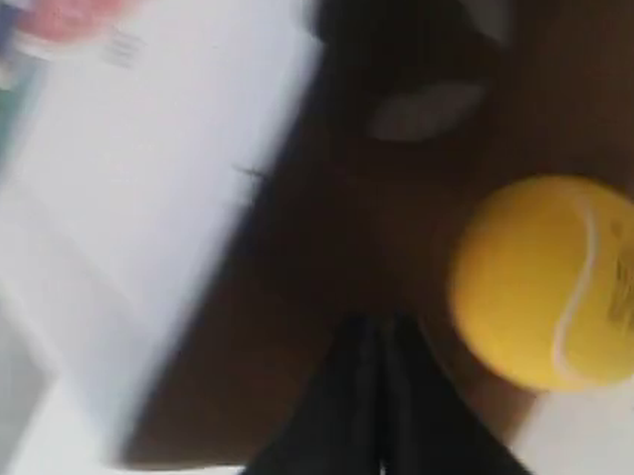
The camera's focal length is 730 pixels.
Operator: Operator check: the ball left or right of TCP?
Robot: My answer: right.
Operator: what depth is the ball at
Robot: Estimated at 0.172 meters.
